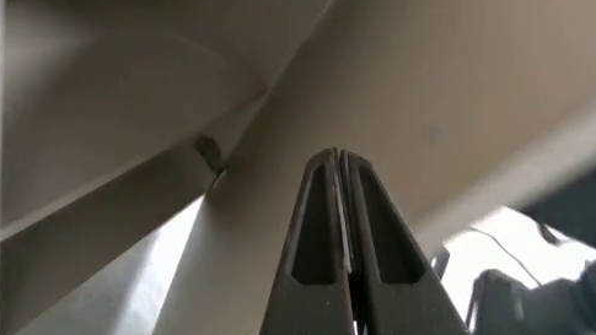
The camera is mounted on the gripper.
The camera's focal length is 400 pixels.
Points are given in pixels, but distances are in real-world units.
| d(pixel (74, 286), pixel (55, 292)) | 22 millimeters |
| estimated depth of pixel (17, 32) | 401 millimeters |
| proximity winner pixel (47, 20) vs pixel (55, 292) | pixel (47, 20) |
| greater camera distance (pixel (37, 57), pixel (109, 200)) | pixel (109, 200) |
